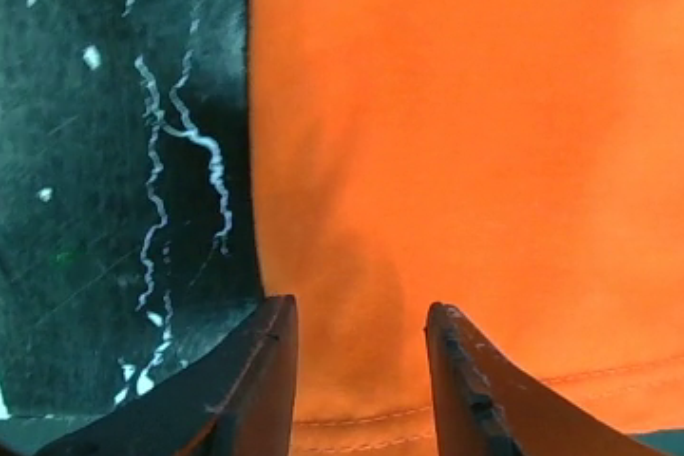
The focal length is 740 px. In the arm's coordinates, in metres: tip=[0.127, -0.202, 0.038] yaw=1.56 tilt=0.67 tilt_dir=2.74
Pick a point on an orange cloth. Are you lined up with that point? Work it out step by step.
Orange cloth: at (599, 33)
Going straight down, the gripper lands at: (338, 297)
Error right in the image ≈ 0.060 m
Error up in the image ≈ 0.059 m
Image right, in the arm's axes = (cos(yaw), sin(yaw)) = (cos(1.56), sin(1.56)) = (0.011, 1.000)
Image up, in the arm's axes = (-sin(yaw), cos(yaw)) = (-1.000, 0.011)
Move = error right × image right + error up × image up = 0.060 × (0.011, 1.000) + 0.059 × (-1.000, 0.011) = (-0.058, 0.061) m
Goal = tip + move = (0.127, -0.202) + (-0.058, 0.061) = (0.069, -0.141) m
Distance to move = √((-0.058)² + 0.061²) = 0.084 m
Lined up (within 0.02 m)? 0.084 ≥ 0.02, so no
